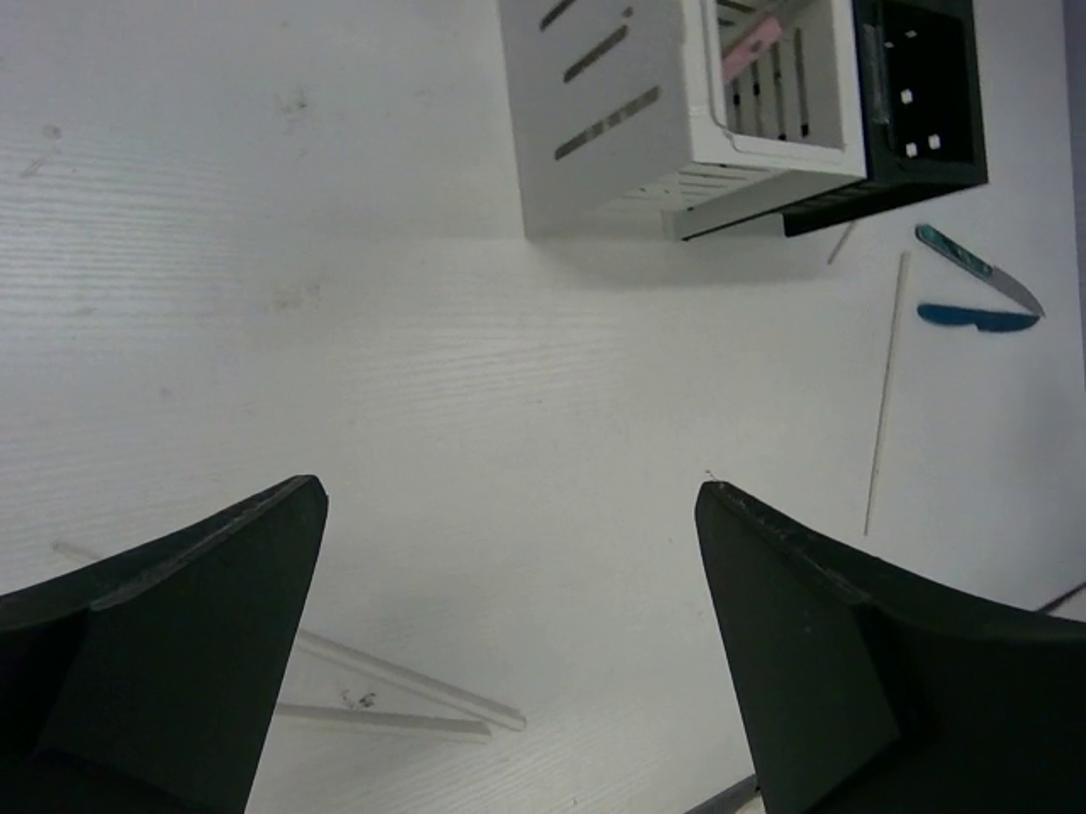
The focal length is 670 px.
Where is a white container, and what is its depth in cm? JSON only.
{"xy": [628, 119], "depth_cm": 27.2}
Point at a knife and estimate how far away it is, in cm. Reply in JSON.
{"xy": [929, 236], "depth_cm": 55.0}
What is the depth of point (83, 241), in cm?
25.4
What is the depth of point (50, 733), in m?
0.067
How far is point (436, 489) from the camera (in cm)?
32.9
